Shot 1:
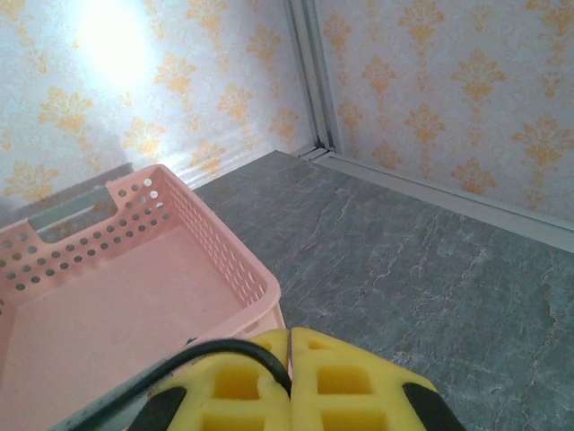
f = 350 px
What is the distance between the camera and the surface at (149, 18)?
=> 0.432 metres.
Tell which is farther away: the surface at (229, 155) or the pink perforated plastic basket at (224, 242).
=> The surface at (229, 155).
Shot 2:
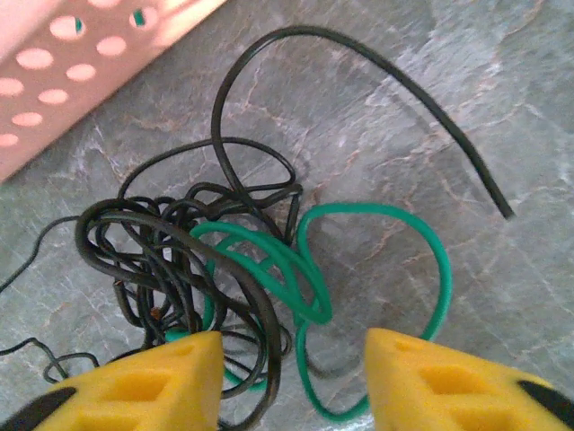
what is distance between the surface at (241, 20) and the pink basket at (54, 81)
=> 0.065 metres.
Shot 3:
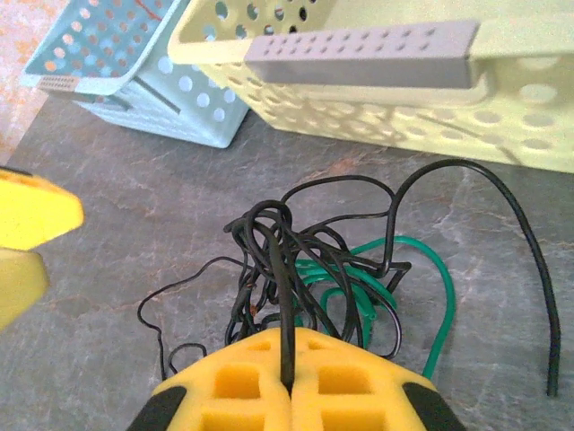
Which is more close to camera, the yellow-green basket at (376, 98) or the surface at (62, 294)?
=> The yellow-green basket at (376, 98).
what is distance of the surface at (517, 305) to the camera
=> 0.126 metres.
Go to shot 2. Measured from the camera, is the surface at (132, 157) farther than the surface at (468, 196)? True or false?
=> True.
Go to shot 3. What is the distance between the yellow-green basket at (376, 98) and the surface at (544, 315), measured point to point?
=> 0.097 metres.
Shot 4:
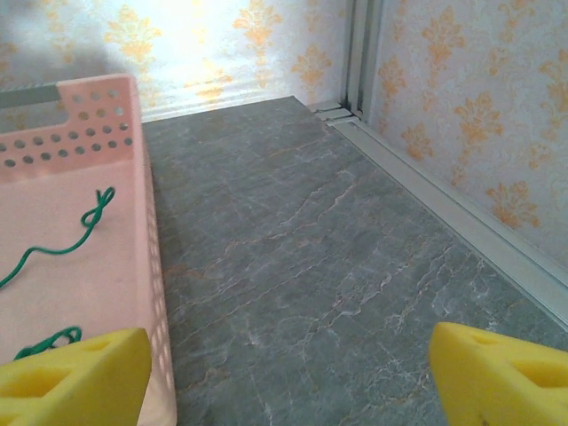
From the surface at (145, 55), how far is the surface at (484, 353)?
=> 0.430 metres.
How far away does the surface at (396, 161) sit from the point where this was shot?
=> 0.385 metres.
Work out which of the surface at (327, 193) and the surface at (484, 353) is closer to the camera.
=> The surface at (484, 353).
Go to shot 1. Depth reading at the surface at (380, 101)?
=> 0.494 metres.
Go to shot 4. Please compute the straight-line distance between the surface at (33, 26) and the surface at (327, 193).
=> 0.332 metres.
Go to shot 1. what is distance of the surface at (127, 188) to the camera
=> 0.388 metres.
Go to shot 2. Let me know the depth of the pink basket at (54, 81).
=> 0.113 metres.
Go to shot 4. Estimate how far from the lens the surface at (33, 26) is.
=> 0.339 metres.
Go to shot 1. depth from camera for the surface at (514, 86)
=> 0.342 metres.
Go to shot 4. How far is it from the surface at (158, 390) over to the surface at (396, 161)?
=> 0.327 metres.
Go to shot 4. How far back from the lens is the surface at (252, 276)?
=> 0.235 metres.
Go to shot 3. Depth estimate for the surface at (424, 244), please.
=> 0.151 metres.
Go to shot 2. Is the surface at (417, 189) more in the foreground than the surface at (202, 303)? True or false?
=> True.
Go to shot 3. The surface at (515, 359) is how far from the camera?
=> 0.121 metres.
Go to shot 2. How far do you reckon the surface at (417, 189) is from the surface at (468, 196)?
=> 0.015 metres.
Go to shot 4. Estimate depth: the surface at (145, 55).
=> 0.390 metres.
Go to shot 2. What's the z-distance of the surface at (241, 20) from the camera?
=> 0.120 metres.
